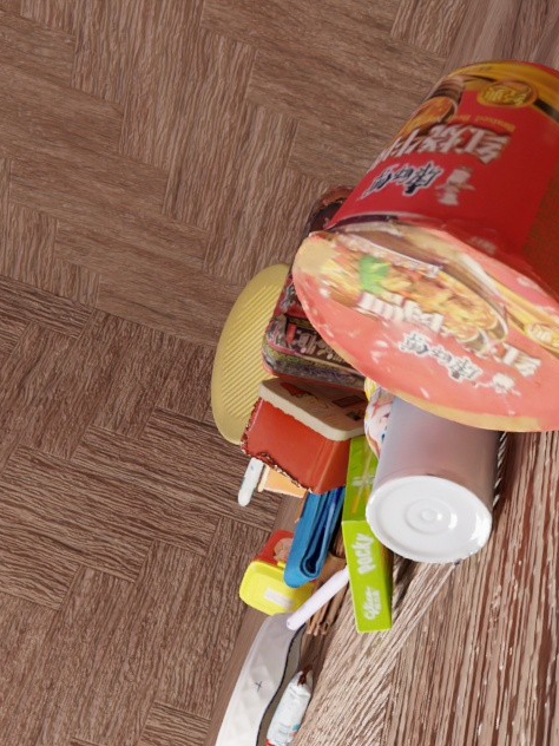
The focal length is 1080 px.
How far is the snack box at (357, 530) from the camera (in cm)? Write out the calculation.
Edges: (353, 438), (381, 631)
Physical span ~ 13.9 cm
Apparent span = sqrt((381 - 353)**2 + (631 - 438)**2) = 195 px
Distance from the camera = focal length * physical span / apparent span = 1080 * 13.9 / 195 = 77.0 cm
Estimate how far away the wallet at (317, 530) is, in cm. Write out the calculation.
Edges: (329, 490), (296, 588)
Physical span ~ 10.1 cm
Apparent span = sqrt((329 - 296)**2 + (588 - 490)**2) = 103 px
Distance from the camera = focal length * physical span / apparent span = 1080 * 10.1 / 103 = 105.9 cm
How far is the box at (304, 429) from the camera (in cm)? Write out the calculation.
Edges: (256, 402), (362, 439)
Physical span ~ 9.5 cm
Apparent span = sqrt((362 - 256)**2 + (439 - 402)**2) = 112 px
Distance from the camera = focal length * physical span / apparent span = 1080 * 9.5 / 112 = 91.6 cm
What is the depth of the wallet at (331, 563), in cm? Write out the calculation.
Edges: (343, 510), (320, 633)
Physical span ~ 12.3 cm
Apparent span = sqrt((343 - 320)**2 + (633 - 510)**2) = 125 px
Distance from the camera = focal length * physical span / apparent span = 1080 * 12.3 / 125 = 106.3 cm
